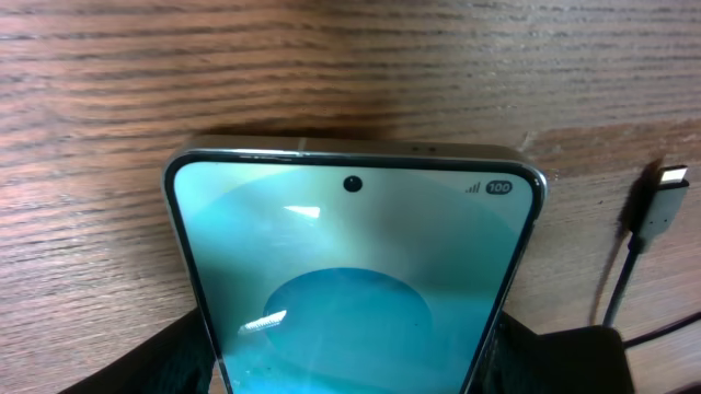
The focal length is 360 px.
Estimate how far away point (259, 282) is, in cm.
7.5
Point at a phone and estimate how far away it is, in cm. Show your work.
Position in the image: (354, 239)
Endpoints: (186, 264), (516, 264)
Size in pixels = 516 - 186 = 330 px
Actual size ≈ 6.7 cm
Distance from the camera = focal length · actual size / size in pixels = 360 · 6.7 / 330 = 7.3 cm
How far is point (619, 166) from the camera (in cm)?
11.6
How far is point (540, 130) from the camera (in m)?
0.096
